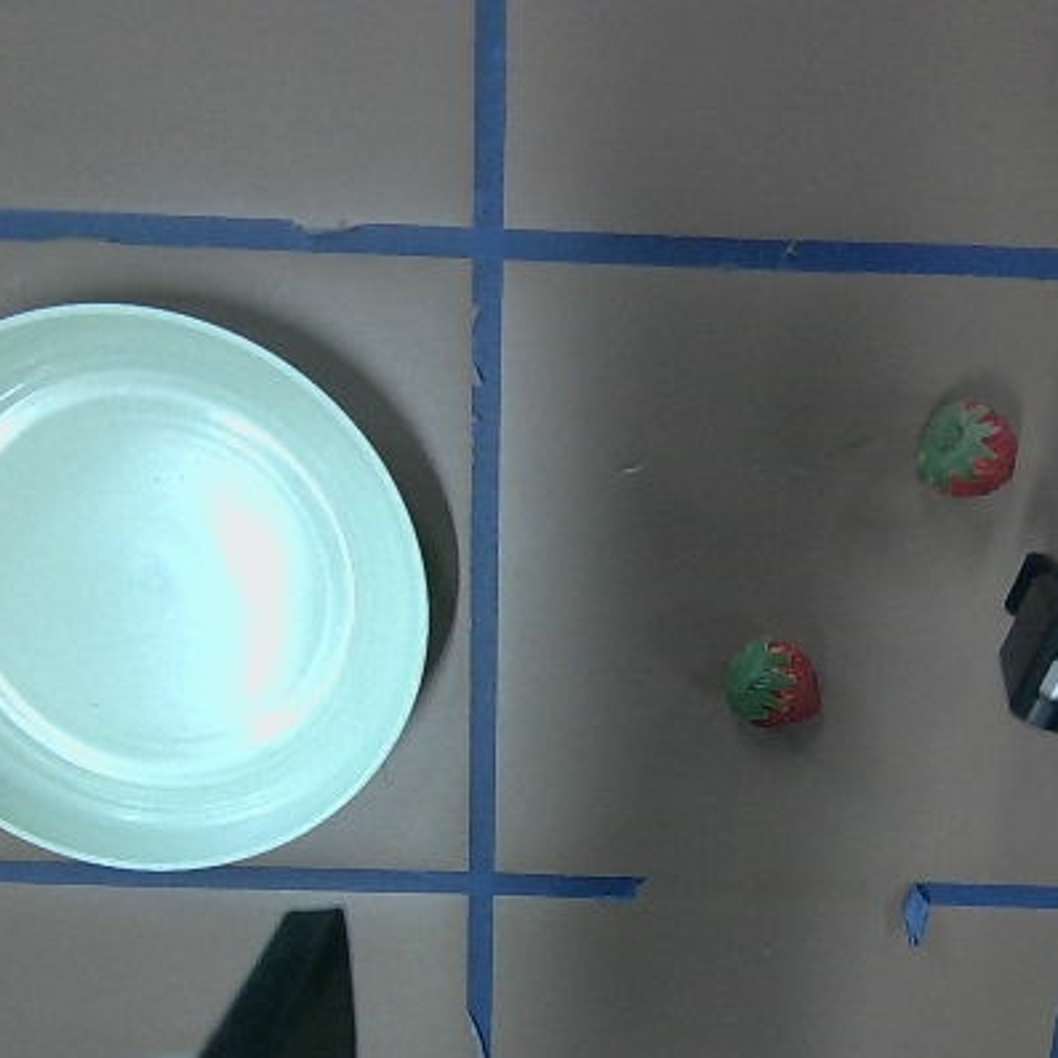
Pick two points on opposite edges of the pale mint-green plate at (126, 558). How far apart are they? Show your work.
Real size ≈ 19.9 cm
Edge pixels: (130, 307), (130, 867)
Size in pixels = 867 - 307 = 560 px
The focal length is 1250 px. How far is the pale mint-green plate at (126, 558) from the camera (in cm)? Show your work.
Distance from the camera = focal length · real size / size in pixels = 1250 · 19.9 / 560 = 44.4 cm
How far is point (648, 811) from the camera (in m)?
0.473
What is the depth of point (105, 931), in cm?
48.5
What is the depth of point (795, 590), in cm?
44.7
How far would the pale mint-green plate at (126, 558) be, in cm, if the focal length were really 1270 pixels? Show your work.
Distance from the camera = focal length · real size / size in pixels = 1270 · 19.9 / 560 = 45.1 cm
